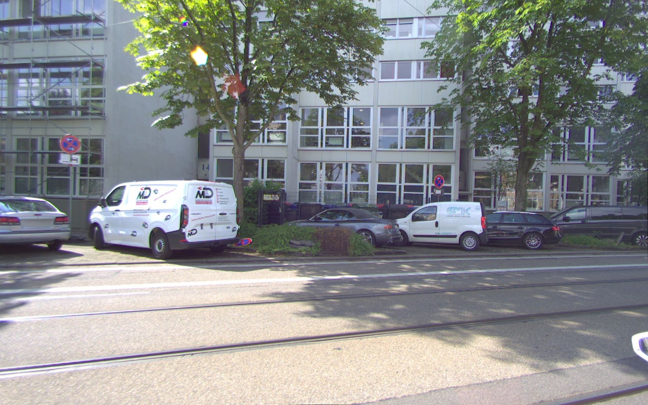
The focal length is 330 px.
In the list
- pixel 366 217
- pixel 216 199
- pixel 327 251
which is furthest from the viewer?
pixel 366 217

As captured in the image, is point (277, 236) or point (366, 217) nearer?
point (277, 236)

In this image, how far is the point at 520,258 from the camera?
963 centimetres

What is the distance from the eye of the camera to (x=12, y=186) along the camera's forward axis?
16.8 meters

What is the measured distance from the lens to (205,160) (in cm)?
2356

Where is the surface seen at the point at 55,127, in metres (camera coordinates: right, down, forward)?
(-13.32, -3.67, 16.32)

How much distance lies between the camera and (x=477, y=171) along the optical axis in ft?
94.5

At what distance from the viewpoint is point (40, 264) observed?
22.9 ft

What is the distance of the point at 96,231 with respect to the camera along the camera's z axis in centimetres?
959

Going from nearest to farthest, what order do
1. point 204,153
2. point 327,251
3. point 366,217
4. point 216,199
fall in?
point 216,199, point 327,251, point 366,217, point 204,153

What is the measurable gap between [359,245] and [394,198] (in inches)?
527

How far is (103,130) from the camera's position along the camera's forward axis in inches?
626

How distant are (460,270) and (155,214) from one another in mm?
7360

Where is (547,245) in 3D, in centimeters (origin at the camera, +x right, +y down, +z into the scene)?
(889, 157, 1335)

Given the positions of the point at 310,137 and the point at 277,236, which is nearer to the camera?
the point at 277,236

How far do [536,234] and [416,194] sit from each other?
1010cm

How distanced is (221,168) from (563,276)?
21.7 metres

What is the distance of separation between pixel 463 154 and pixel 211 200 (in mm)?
23144

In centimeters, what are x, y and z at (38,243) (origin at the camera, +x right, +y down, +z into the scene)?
(-870, 112, 1005)

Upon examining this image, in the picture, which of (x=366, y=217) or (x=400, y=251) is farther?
(x=366, y=217)

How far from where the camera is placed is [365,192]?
22986 millimetres

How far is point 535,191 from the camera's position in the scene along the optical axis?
25998mm

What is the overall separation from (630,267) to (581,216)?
28.6 feet
